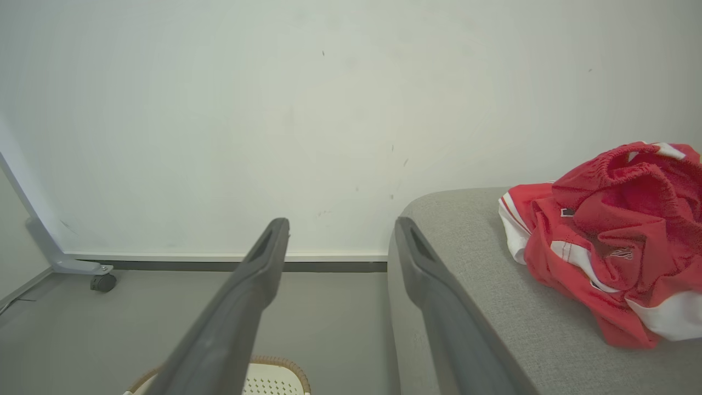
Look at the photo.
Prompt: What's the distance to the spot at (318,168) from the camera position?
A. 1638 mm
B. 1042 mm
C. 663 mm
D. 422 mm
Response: C

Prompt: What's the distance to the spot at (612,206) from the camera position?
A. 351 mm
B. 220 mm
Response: B

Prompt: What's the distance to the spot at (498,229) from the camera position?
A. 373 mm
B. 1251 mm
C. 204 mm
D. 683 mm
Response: A

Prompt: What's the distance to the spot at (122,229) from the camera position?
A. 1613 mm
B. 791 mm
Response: B

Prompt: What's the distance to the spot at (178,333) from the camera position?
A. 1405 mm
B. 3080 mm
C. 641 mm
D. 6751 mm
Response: C

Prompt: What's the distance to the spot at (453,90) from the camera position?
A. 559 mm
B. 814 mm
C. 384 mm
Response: A

